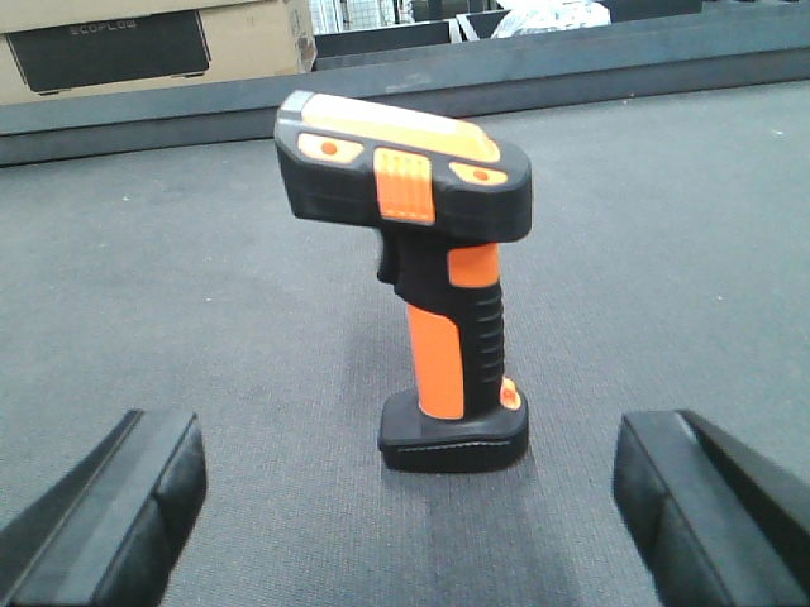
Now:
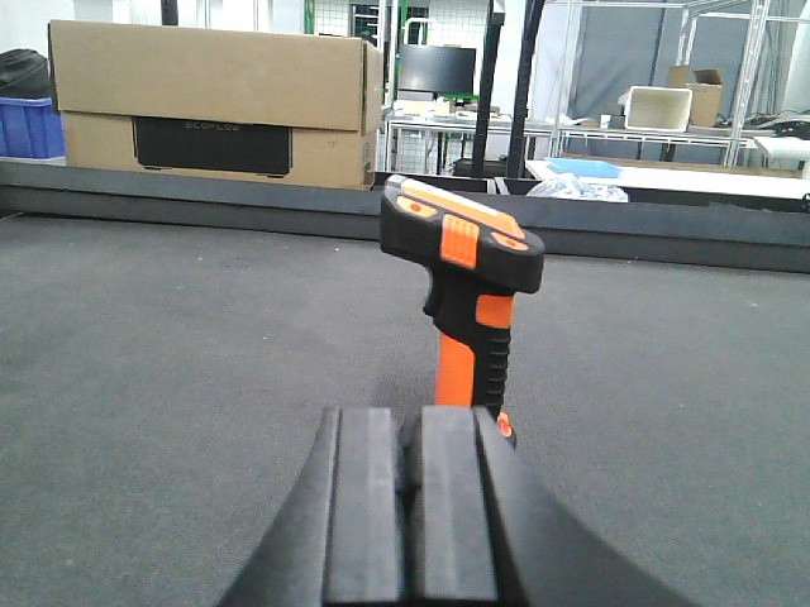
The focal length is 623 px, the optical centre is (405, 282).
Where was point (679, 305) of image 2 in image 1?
[691, 151]
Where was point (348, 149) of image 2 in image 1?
[272, 25]
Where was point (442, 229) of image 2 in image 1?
[375, 175]
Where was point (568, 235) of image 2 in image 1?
[551, 83]
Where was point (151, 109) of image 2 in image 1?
[24, 20]
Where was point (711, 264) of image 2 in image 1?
[719, 87]
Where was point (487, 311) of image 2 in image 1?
[464, 269]
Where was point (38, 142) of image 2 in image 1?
out of view
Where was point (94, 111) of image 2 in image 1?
out of view
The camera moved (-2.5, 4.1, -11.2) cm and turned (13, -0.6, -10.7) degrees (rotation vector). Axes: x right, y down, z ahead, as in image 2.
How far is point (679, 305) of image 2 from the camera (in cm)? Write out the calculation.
In image 1: (691, 151)
Lens distortion: small
Corrected for the turn = (691, 151) rotated by (-13, 0.6, 10.7) degrees = (702, 348)
Parallax in y = 348 - 305 = 43 px
Pixels from centre = 348 - 282 = 66 px
Depth = (focal length · move down - pixels from centre · move ahead) / parallax = (623 · 4.1 - 66 · (-11.2)) / 43 = (2554.3 - (-739.2)) / 43 = 3293.5 / 43 = 76.6 cm
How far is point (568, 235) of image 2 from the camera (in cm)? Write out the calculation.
In image 1: (551, 83)
Lens distortion: small
Corrected for the turn = (551, 83) rotated by (-13, 0.6, 10.7) degrees = (572, 259)
Parallax in y = 259 - 235 = 24 px
Pixels from centre = 259 - 282 = -23 px
Depth = (focal length · move down - pixels from centre · move ahead) / parallax = (623 · 4.1 - (-23) · (-11.2)) / 24 = (2554.3 - 257.6) / 24 = 2296.7 / 24 = 95.7 cm
